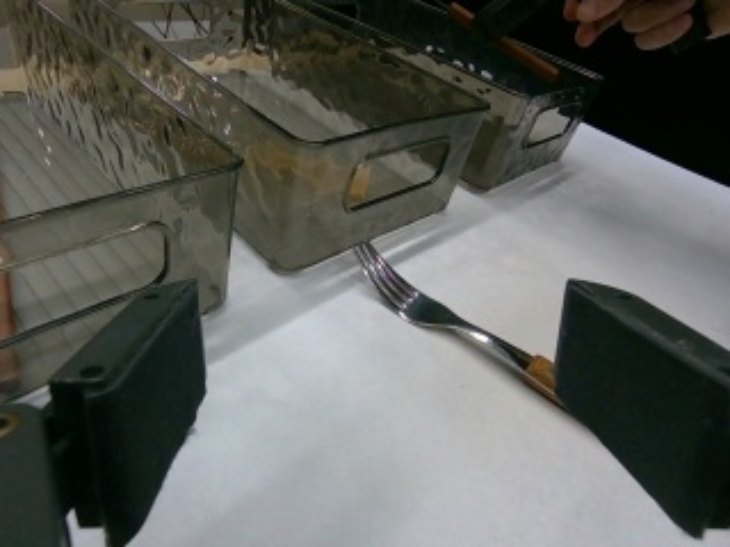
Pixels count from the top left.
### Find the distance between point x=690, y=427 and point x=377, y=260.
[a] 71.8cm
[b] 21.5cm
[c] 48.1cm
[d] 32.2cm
b

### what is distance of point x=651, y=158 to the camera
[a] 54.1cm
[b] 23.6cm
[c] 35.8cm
a

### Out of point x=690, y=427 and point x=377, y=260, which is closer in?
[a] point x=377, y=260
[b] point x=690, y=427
b

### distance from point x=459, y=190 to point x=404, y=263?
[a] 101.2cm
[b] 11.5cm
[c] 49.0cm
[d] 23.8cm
b

